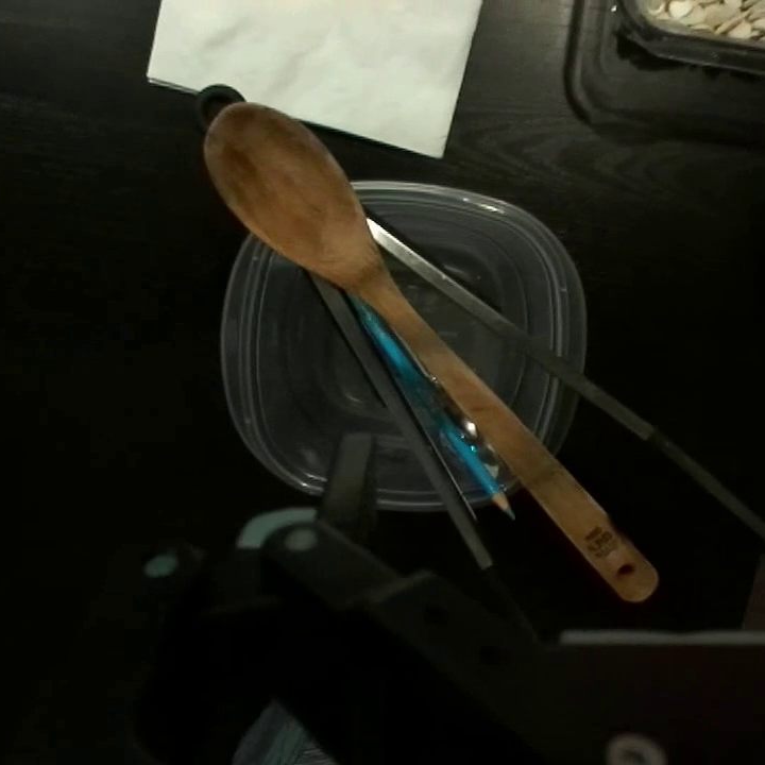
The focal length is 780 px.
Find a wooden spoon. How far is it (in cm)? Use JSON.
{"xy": [276, 173], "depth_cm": 32.8}
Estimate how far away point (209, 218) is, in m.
0.443
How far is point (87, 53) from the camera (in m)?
0.424
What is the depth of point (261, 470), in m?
0.477
